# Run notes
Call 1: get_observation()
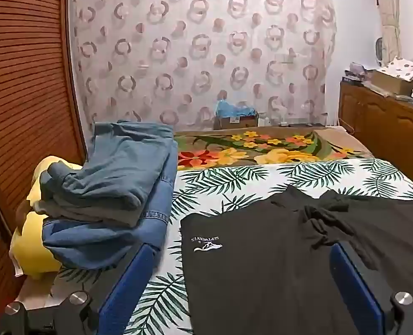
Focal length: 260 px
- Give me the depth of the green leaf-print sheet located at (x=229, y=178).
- The distance between the lens and the green leaf-print sheet located at (x=229, y=178) is 0.49 m.
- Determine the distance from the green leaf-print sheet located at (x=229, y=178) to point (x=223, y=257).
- The actual distance between the green leaf-print sheet located at (x=229, y=178) and point (x=223, y=257) is close to 0.21 m.
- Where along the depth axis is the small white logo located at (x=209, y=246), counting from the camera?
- Along the camera's viewing axis, the small white logo located at (x=209, y=246) is 0.33 m out.
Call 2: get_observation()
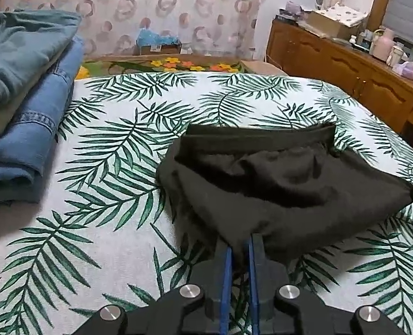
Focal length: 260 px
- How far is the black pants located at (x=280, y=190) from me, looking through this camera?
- The depth at the black pants located at (x=280, y=190) is 0.14 m.
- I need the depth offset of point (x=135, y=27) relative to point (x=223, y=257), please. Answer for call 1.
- The camera's distance to point (x=135, y=27) is greater than its distance to point (x=223, y=257) by 1.48 m.
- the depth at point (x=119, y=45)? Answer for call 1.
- Along the camera's viewing axis, point (x=119, y=45) is 1.84 m out.
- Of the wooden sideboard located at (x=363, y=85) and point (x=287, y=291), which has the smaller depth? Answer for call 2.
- Comparing the wooden sideboard located at (x=363, y=85) with point (x=287, y=291), the nearer to the camera is point (x=287, y=291).
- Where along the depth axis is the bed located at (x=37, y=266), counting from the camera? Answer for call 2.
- The depth at the bed located at (x=37, y=266) is 0.14 m.
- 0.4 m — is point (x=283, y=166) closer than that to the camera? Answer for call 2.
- Yes.
